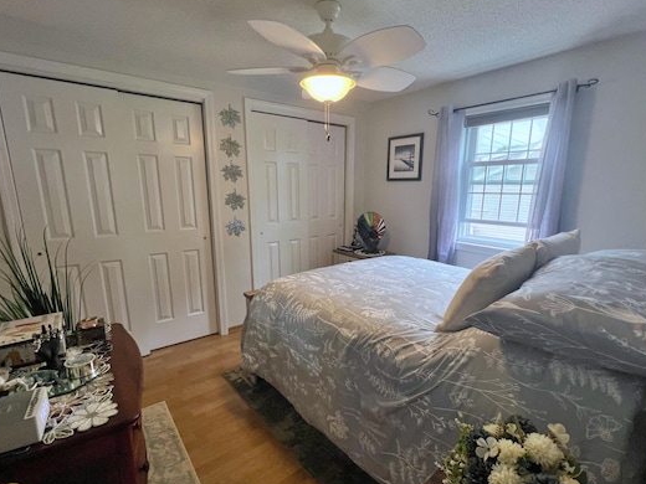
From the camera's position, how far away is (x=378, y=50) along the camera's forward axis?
5.22 ft

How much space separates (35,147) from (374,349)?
8.55 ft

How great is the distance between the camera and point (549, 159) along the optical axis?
231 centimetres

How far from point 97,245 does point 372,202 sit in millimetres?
2776

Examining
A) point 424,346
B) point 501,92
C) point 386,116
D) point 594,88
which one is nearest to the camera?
point 424,346

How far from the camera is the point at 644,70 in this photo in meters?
1.95

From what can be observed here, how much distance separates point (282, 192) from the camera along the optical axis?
343 cm

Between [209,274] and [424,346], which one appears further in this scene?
[209,274]

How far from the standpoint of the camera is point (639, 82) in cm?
197

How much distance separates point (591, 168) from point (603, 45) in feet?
2.66

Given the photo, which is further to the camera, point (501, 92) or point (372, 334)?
point (501, 92)

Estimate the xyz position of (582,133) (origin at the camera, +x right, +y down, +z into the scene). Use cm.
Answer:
(191, -79, 224)

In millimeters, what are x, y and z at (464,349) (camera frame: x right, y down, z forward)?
(516, 394, 1095)

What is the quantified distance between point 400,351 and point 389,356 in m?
0.05

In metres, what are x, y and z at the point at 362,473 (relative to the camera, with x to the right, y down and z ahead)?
(0.20, 1.18, 1.53)

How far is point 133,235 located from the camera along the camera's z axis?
2.69m

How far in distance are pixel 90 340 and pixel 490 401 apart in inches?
63.2

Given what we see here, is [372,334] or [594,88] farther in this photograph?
[594,88]

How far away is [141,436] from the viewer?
126 cm

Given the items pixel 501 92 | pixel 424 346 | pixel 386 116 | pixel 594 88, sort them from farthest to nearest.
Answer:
pixel 386 116, pixel 501 92, pixel 594 88, pixel 424 346

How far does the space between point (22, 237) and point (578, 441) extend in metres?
3.15

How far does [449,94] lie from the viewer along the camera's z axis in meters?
3.03

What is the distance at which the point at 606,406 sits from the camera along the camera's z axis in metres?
0.76
